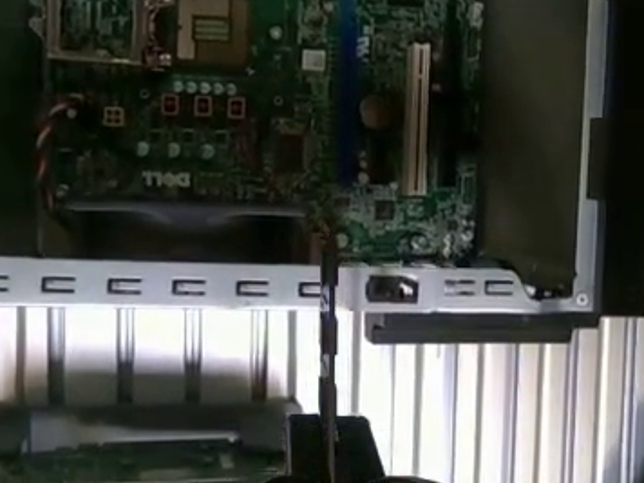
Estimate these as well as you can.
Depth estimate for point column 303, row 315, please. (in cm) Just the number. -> 42.4
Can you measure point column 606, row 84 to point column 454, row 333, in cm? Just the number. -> 11.3
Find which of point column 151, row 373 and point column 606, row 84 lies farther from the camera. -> point column 151, row 373
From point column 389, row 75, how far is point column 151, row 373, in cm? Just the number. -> 22.2
